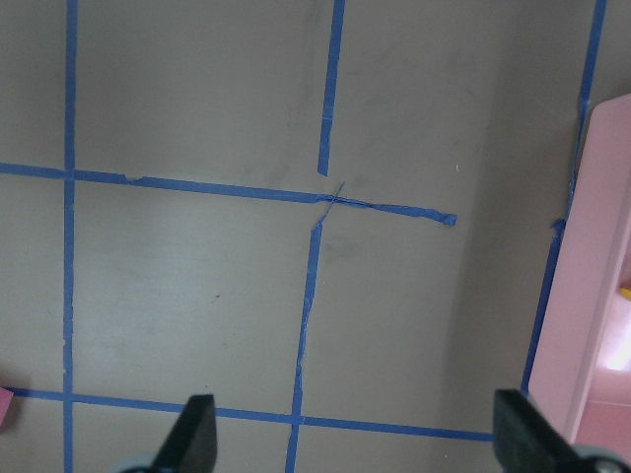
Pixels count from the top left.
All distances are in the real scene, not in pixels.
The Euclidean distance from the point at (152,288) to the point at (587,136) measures 45 centimetres.
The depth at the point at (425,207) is 44 centimetres.
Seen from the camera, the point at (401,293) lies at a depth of 46 centimetres.
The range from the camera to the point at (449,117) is 43 centimetres.
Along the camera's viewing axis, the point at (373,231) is 45 centimetres out.
